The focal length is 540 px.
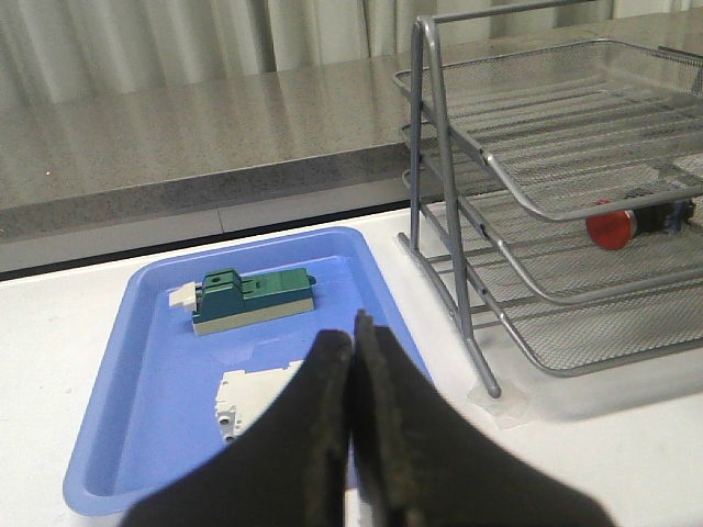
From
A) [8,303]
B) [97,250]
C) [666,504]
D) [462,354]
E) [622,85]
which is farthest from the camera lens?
[97,250]

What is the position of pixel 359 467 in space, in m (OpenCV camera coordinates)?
(0.001, 0.039, 0.094)

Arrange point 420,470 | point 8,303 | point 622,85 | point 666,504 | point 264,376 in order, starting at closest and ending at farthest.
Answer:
point 420,470, point 666,504, point 264,376, point 622,85, point 8,303

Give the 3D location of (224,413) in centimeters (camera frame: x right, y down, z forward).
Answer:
(-9.4, 12.8, 39.8)

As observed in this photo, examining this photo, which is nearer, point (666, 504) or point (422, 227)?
point (666, 504)

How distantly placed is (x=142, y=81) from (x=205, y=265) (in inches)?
28.51

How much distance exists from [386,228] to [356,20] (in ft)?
2.074

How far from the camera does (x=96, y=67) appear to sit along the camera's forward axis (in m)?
1.169

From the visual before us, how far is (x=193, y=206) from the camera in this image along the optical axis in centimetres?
69.5

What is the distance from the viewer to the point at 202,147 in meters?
0.774

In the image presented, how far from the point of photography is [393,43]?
46.62 inches

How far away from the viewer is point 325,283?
600 mm

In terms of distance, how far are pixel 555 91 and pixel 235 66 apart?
0.780 meters

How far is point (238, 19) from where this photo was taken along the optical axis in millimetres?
1103

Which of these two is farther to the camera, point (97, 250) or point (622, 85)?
point (97, 250)

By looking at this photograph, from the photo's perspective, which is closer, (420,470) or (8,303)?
(420,470)

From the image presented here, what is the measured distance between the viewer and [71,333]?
0.581 metres

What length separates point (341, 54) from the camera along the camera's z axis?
117.1 cm

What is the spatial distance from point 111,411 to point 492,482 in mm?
445

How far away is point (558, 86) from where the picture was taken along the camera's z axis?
0.604m

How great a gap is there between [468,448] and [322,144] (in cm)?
67.7

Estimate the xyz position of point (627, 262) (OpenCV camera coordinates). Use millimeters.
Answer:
(264, 23, 520)

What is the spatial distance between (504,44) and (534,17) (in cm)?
10.2
